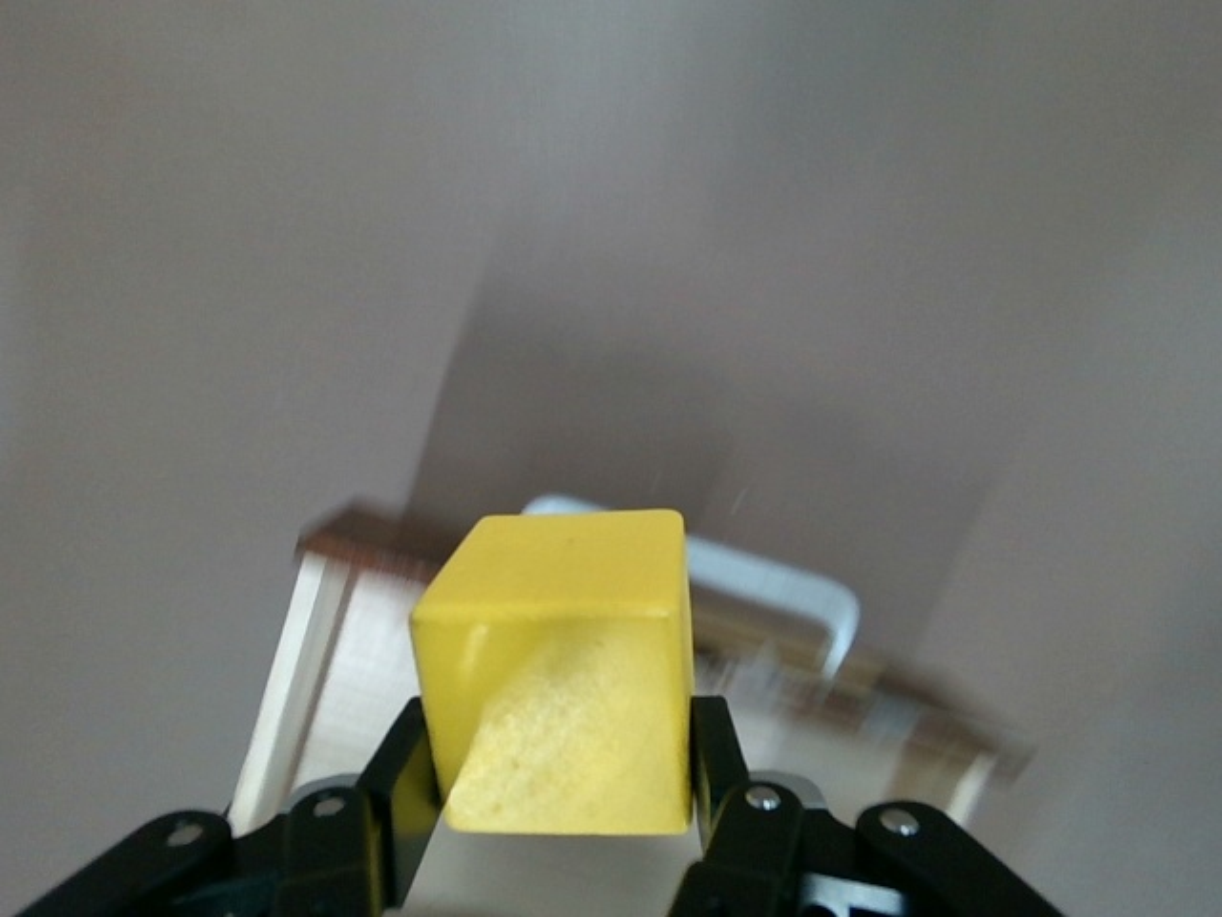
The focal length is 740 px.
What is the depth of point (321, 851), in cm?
10.2
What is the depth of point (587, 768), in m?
0.136
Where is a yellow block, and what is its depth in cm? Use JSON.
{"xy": [554, 625], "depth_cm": 13.0}
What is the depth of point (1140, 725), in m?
0.516
